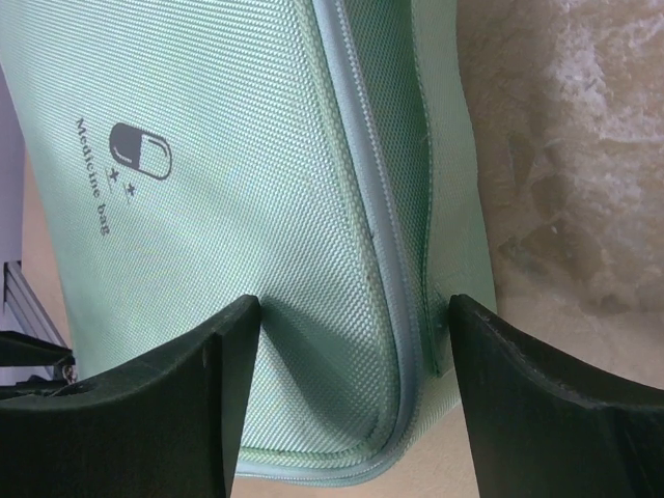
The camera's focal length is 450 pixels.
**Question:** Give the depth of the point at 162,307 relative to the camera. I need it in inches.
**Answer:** Approximately 7.3 in.

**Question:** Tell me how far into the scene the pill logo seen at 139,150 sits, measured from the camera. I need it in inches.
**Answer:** It's about 7.0 in away.

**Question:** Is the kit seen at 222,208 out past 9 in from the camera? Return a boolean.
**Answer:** False

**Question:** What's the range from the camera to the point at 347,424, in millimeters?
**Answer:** It's about 137 mm away.

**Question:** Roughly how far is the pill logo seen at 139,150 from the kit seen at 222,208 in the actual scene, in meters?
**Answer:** Approximately 0.051 m.

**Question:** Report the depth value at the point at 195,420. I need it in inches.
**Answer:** About 3.6 in from the camera.

